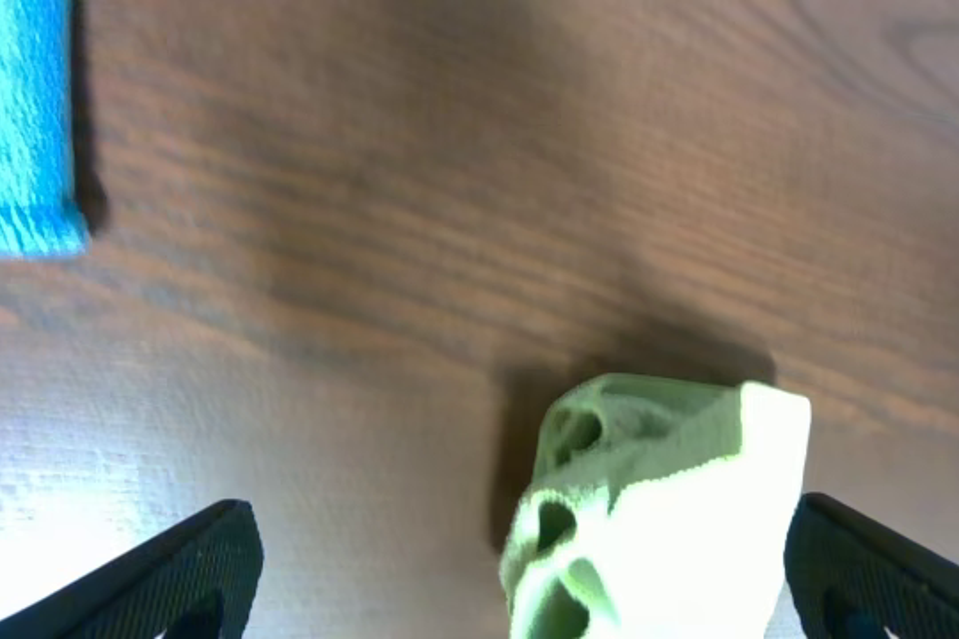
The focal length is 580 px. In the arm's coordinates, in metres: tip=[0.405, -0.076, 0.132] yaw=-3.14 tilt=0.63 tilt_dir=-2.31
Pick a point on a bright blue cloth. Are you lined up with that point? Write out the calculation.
Bright blue cloth: pixel (7, 212)
Where the gripper would land, going straight down: (346, 404)
Offset right in the picture ≈ -0.098 m
Offset up in the picture ≈ 0.061 m
Picture right, in the arm's axes = (cos(yaw), sin(yaw)) = (cos(-3.14), sin(-3.14)) = (-1.000, -0.002)
Picture up, in the arm's axes = (-sin(yaw), cos(yaw)) = (0.002, -1.000)
Move = offset right · picture right + offset up · picture up = -0.098 · (-1.000, -0.002) + 0.061 · (0.002, -1.000) = (0.098, -0.061) m
Target = tip + move = (0.405, -0.076) + (0.098, -0.061) = (0.503, -0.137) m
Length of the move = √(0.098² + (-0.061)²) = 0.115 m
Lined up (within 0.02 m)? 0.115 ≥ 0.02, so no
